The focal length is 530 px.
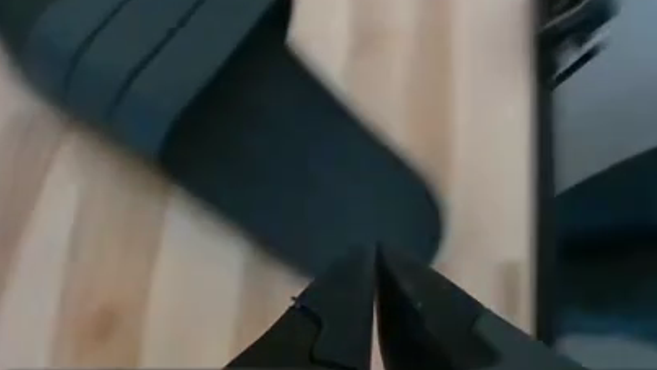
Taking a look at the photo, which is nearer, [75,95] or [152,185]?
[75,95]

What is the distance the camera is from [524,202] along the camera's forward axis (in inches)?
14.56

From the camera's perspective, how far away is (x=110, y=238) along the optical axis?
0.896ft

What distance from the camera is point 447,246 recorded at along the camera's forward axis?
1.121 ft

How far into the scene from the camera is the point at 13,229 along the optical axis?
25.9cm

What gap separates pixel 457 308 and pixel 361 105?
27.3 centimetres

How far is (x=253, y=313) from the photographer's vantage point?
292mm

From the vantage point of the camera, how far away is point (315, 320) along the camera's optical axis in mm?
70

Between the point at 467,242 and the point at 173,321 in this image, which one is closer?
the point at 173,321

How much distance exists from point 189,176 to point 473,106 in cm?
20.7

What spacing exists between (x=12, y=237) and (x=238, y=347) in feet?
0.42

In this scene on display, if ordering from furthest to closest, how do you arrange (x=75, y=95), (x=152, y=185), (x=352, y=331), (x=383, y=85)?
(x=383, y=85), (x=152, y=185), (x=75, y=95), (x=352, y=331)

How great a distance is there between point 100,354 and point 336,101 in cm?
18.0

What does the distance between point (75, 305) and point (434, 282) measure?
9.19 inches

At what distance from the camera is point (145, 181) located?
28.4 centimetres

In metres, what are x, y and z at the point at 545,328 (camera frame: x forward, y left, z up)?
(0.358, -0.146, -0.097)

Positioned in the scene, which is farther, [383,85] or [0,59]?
[383,85]

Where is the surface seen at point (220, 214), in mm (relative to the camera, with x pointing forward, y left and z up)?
(274, 56, -15)

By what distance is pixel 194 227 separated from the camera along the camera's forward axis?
0.29 meters

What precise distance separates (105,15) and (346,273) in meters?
0.20

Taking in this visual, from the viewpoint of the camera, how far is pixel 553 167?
15.15 inches

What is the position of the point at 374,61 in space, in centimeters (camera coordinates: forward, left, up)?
(34.8, -3.0, 8.2)

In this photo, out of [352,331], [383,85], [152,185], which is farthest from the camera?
[383,85]
